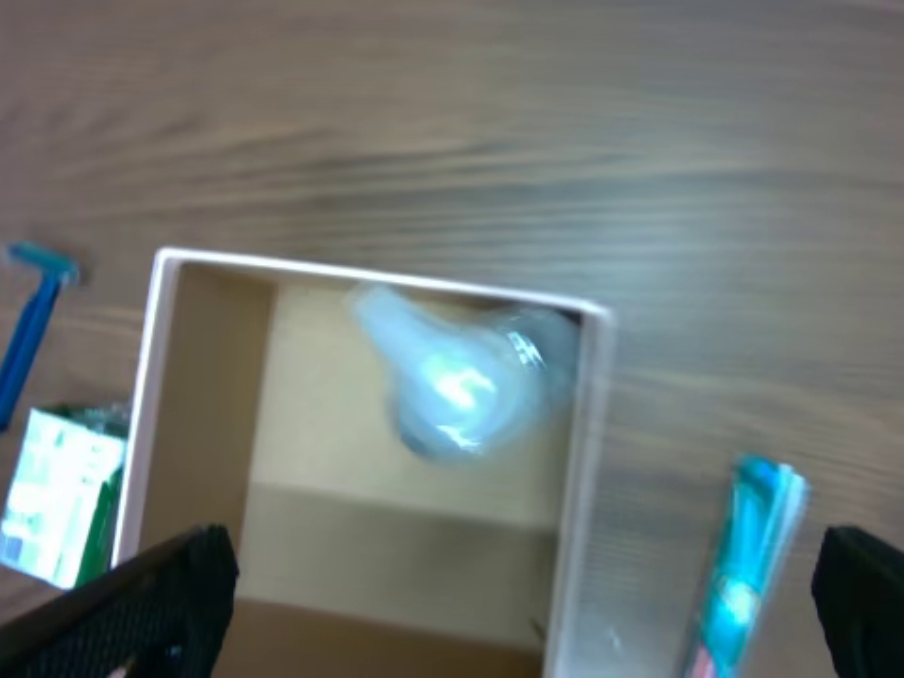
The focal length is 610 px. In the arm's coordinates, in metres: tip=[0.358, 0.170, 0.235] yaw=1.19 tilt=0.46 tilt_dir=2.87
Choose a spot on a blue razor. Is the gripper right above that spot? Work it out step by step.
Blue razor: pixel (32, 255)
Spot straight below the gripper: (540, 413)
Offset right in the picture ≈ -0.292 m
Offset up in the picture ≈ 0.088 m
Picture right, in the arm's axes = (cos(yaw), sin(yaw)) = (cos(1.19), sin(1.19)) = (0.372, 0.928)
Picture up, in the arm's axes = (-sin(yaw), cos(yaw)) = (-0.928, 0.372)
Move = offset right × picture right + offset up × picture up = -0.292 × (0.372, 0.928) + 0.088 × (-0.928, 0.372) = (-0.190, -0.238) m
New position = tip + move = (0.358, 0.170) + (-0.190, -0.238) = (0.168, -0.068) m
Length of the move = √((-0.190)² + (-0.238)²) = 0.305 m
Lined up (within 0.02 m)? 0.305 ≥ 0.02, so no
